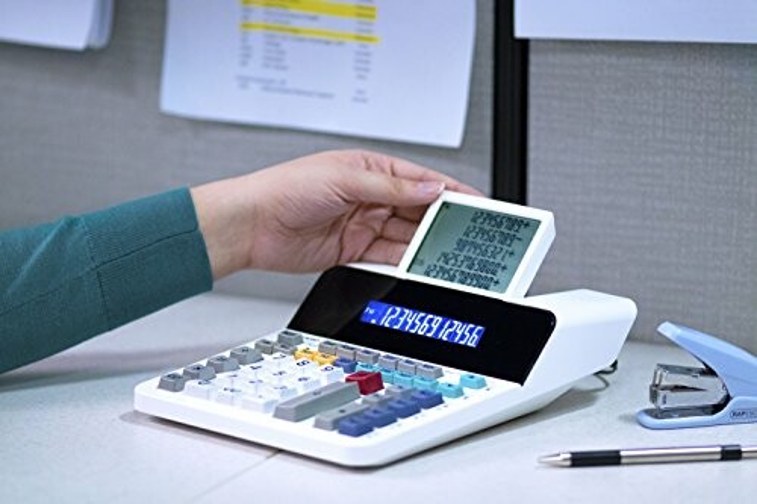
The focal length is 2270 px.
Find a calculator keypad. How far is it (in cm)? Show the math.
Location: (321, 382)
Edge pixels: (164, 376), (485, 388)
Apparent span = sqrt((485 - 164)^2 + (388 - 376)^2) = 321 px
True span ≈ 18.9 cm
Depth = focal length * true span / apparent span = 2270 * 18.9 / 321 = 133.7 cm
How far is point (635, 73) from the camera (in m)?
1.52
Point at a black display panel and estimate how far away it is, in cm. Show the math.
Location: (491, 315)
Edge pixels: (306, 300), (545, 342)
Apparent span = sqrt((545 - 306)^2 + (342 - 300)^2) = 243 px
True span ≈ 15.0 cm
Depth = focal length * true span / apparent span = 2270 * 15.0 / 243 = 140.1 cm
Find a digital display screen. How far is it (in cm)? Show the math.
Location: (474, 247)
Edge pixels: (414, 256), (532, 239)
Apparent span = sqrt((532 - 414)^2 + (256 - 239)^2) = 119 px
True span ≈ 7.5 cm
Depth = focal length * true span / apparent span = 2270 * 7.5 / 119 = 143.1 cm
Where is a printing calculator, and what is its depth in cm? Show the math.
Location: (408, 347)
Edge pixels: (140, 410), (630, 301)
Apparent span = sqrt((630 - 140)^2 + (410 - 301)^2) = 502 px
True span ≈ 30.3 cm
Depth = focal length * true span / apparent span = 2270 * 30.3 / 502 = 137.0 cm
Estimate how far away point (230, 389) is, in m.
1.33
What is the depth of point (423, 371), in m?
1.35
